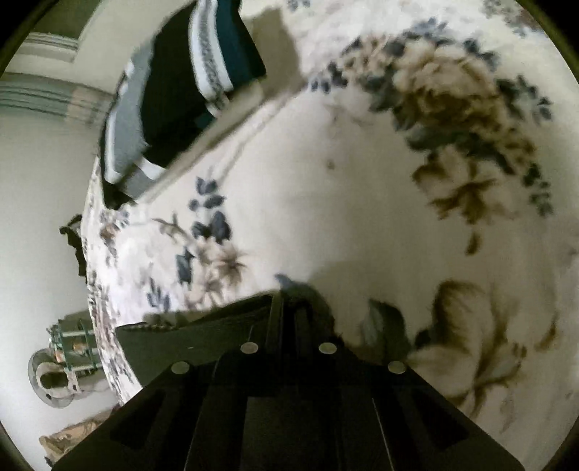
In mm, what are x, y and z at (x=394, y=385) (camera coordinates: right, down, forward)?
(36, 50, 57)

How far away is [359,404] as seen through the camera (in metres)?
0.051

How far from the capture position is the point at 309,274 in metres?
0.135

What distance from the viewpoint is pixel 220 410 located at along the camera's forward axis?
4.8 centimetres

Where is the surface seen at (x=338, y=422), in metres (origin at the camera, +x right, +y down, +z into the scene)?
(0.014, 0.051, 0.045)

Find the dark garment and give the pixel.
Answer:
(203, 326)

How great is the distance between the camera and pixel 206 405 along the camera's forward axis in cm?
4.9

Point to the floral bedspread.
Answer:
(362, 202)

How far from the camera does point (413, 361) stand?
104 millimetres

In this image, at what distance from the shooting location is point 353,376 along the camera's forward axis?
6.4cm

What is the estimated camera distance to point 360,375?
6.4 centimetres

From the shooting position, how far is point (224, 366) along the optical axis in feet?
0.229

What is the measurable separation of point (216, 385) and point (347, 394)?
42 millimetres
